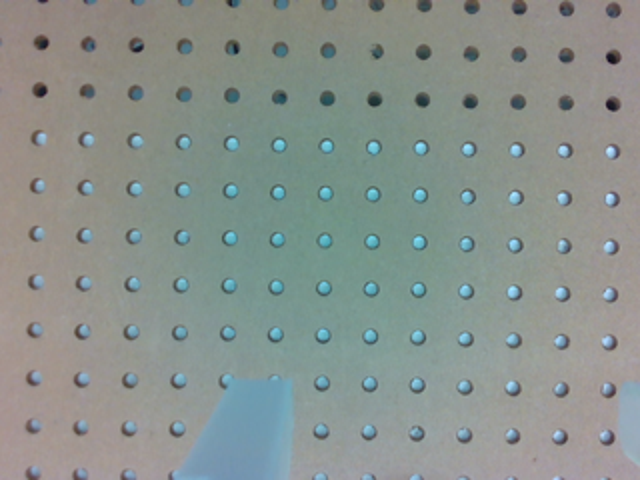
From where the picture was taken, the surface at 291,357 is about 33 cm away.
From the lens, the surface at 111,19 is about 33 cm away.
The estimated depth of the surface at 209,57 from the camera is 33 cm.
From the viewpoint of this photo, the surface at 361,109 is 33 cm away.
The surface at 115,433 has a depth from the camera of 33 cm.
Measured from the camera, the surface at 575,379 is 33 cm away.
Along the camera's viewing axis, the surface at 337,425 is 33 cm out.
